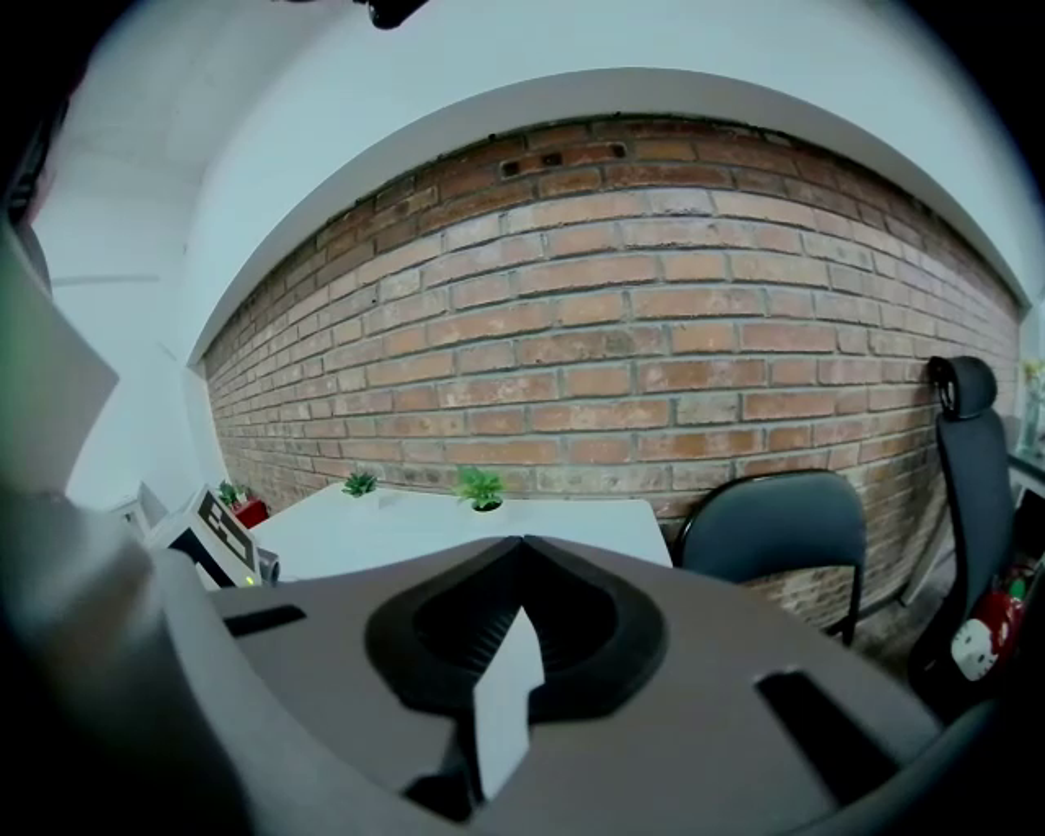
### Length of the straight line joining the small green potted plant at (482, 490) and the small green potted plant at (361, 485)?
0.264 m

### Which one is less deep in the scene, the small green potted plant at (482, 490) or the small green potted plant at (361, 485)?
the small green potted plant at (482, 490)

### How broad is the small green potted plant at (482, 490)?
0.066 m

